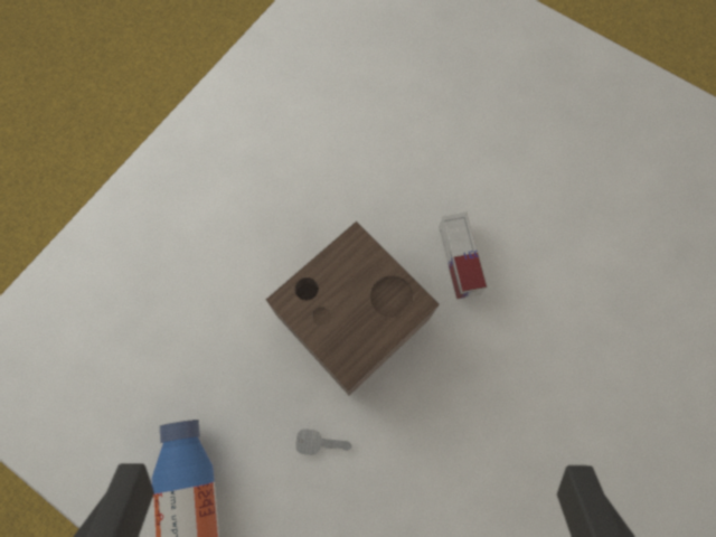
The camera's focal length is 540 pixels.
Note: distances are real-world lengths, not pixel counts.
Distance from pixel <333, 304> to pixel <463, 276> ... 12 cm
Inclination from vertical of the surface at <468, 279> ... 90 degrees
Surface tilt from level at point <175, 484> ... 1 degree
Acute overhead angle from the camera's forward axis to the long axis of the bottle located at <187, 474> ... 11 degrees
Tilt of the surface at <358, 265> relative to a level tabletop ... 0 degrees
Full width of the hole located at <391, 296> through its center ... 3 cm
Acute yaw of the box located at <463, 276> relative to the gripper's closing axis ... 79 degrees
